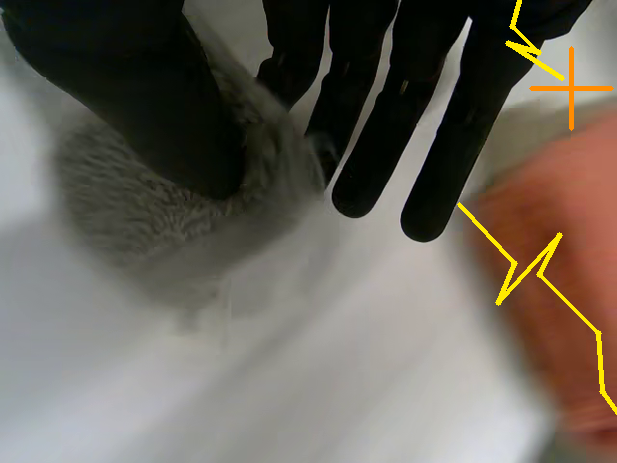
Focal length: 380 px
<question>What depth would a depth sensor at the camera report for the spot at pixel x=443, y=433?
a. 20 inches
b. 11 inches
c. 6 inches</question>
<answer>b.</answer>
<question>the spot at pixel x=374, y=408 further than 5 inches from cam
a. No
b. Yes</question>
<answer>b.</answer>
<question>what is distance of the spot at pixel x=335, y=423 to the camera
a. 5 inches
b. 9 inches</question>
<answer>b.</answer>
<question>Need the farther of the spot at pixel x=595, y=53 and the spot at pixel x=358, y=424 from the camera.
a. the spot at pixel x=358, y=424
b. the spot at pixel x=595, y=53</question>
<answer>b.</answer>
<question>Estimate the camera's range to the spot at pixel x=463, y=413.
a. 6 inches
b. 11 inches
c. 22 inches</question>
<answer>b.</answer>
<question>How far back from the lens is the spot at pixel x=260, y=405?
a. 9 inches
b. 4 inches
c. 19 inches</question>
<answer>a.</answer>
